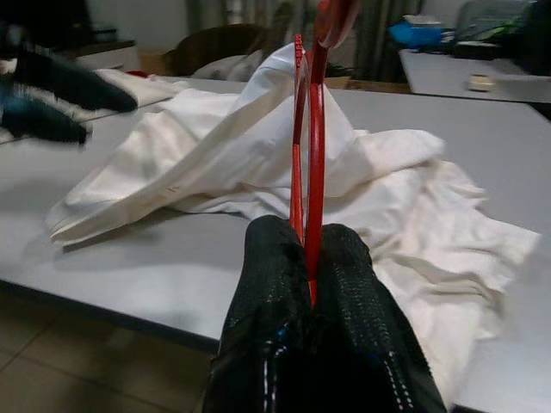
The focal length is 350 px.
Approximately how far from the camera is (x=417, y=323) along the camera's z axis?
219 mm

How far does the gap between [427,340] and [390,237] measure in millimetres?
75

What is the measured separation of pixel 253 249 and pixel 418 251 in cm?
21.8

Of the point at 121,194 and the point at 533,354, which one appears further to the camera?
the point at 121,194

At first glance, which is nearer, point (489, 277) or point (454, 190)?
point (489, 277)

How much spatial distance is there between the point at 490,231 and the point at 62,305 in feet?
1.132

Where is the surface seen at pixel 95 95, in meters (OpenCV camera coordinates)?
(-0.126, -0.077, 0.244)

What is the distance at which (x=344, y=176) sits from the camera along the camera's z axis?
0.274 m

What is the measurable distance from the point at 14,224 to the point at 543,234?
497 mm

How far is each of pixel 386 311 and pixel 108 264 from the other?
0.901ft

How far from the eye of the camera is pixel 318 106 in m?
0.081

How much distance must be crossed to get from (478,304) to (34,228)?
0.379 metres

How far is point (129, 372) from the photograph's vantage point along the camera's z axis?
0.886 m

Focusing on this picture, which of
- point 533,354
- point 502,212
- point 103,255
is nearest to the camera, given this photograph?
point 533,354

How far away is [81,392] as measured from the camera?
843 mm

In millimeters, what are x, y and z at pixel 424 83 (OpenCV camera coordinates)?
(373, -301, 848)

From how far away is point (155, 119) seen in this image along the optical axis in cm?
35.0

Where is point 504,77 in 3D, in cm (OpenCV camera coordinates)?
(60.0, -33.0, 89.0)

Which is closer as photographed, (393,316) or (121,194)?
(393,316)

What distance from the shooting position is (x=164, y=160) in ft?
1.097

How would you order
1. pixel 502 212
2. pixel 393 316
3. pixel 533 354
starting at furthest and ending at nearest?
pixel 502 212
pixel 533 354
pixel 393 316

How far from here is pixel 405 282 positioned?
0.240 metres

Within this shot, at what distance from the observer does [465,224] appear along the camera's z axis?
0.971 ft
